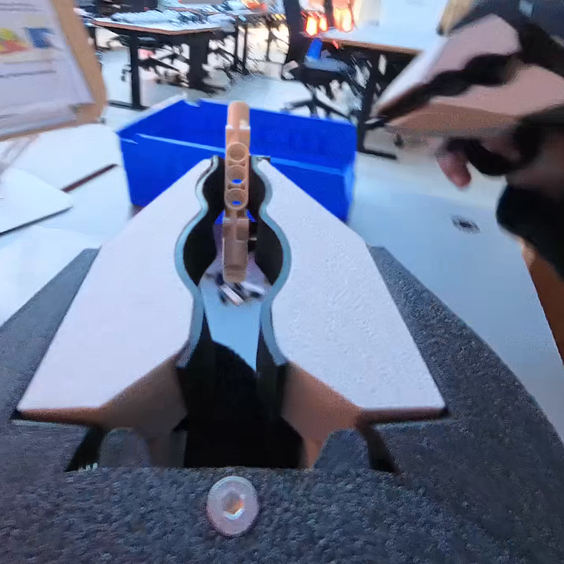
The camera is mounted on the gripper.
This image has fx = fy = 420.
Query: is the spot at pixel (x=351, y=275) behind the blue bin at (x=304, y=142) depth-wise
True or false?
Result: False.
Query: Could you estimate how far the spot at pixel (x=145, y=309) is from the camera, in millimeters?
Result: ~80 mm.
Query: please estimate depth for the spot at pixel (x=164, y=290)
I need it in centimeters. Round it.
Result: ~8 cm.
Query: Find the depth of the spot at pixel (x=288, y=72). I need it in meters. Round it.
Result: ~3.18 m.
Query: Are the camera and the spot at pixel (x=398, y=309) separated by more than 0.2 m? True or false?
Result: False.
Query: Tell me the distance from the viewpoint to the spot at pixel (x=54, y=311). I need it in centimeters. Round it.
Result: ~8 cm.
